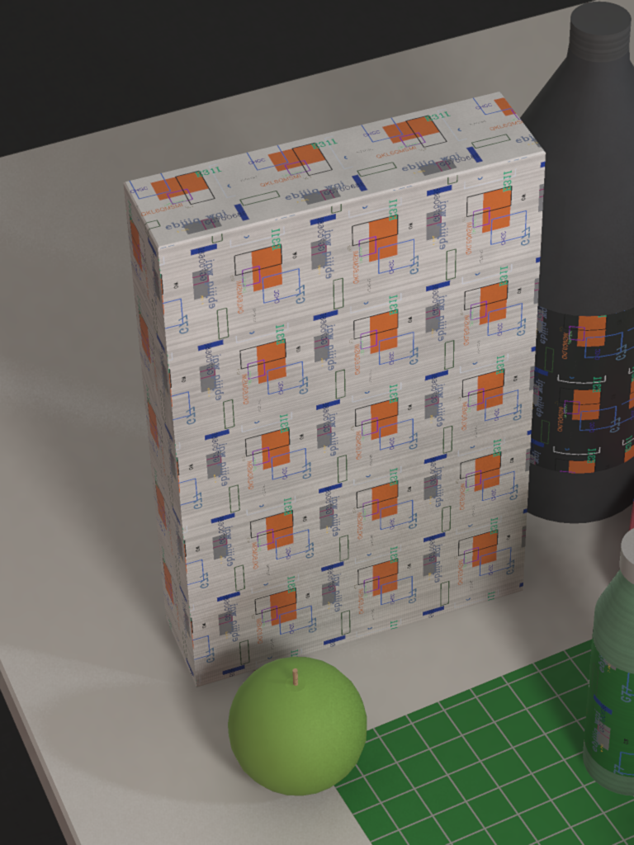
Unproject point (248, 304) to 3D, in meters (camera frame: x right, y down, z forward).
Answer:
(-0.032, -0.055, 1.118)

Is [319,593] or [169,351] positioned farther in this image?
[319,593]

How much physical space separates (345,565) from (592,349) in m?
0.175

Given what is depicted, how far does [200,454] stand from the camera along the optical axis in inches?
46.06

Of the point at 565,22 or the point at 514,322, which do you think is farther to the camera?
the point at 565,22

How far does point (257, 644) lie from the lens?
127.6 cm

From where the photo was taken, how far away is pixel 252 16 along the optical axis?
283.6 cm

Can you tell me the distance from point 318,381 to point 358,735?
18.2 cm

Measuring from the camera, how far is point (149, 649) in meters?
1.303

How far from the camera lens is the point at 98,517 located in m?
1.378

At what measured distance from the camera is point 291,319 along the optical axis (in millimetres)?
1134

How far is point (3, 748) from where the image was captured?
2032 millimetres

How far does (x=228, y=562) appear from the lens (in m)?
1.227

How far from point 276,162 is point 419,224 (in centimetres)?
7.3

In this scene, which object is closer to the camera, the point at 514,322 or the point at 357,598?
the point at 514,322

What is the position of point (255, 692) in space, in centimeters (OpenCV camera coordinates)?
(-3.1, 13.5, 120.0)

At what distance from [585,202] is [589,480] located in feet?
0.645
